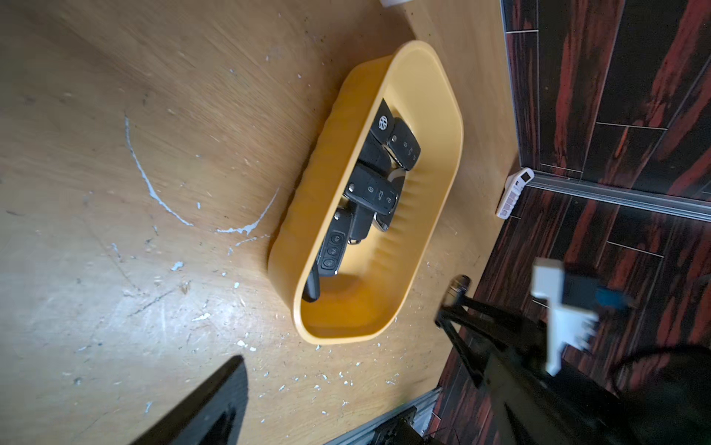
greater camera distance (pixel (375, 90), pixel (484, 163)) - Pixel (484, 163).
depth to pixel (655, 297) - 62.4 centimeters.
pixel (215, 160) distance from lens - 17.5 centimeters.
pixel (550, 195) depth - 81.7 centimeters.
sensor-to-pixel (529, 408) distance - 6.9 centimeters.
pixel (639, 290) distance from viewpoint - 64.2 centimeters.
